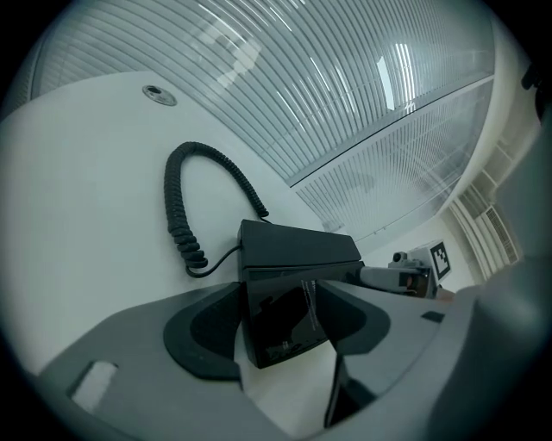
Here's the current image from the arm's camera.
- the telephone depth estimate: 12.2 centimeters
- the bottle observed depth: Not in the image
